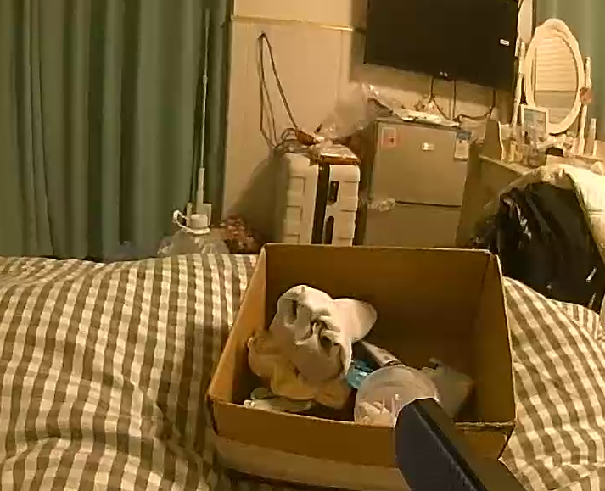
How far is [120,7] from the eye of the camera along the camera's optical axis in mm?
1930

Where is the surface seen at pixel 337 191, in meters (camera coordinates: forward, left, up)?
(1.833, -0.125, 0.189)

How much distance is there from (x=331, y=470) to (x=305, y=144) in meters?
1.72

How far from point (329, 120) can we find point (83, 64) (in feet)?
3.48

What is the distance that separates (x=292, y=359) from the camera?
1.286ft

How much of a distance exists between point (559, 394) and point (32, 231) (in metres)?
2.20

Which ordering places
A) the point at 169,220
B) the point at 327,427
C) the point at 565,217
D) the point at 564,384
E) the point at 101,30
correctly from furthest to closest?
the point at 169,220 > the point at 101,30 > the point at 565,217 > the point at 564,384 > the point at 327,427

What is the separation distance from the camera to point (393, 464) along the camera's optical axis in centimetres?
33.8

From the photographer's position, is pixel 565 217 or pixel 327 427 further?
pixel 565 217

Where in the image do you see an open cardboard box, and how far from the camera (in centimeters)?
(479, 292), 47.2 centimeters

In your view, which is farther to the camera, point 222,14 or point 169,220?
point 169,220

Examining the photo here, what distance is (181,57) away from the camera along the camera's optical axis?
6.708 feet

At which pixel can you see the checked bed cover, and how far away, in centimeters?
[72,436], 34.4 centimeters

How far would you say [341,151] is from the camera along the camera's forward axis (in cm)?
188.2

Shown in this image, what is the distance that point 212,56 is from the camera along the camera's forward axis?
208.0cm

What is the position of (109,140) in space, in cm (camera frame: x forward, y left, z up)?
(206.5, 80.3, 45.1)

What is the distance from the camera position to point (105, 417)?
0.35m

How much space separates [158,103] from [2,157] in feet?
2.27

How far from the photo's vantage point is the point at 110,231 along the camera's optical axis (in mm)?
2192
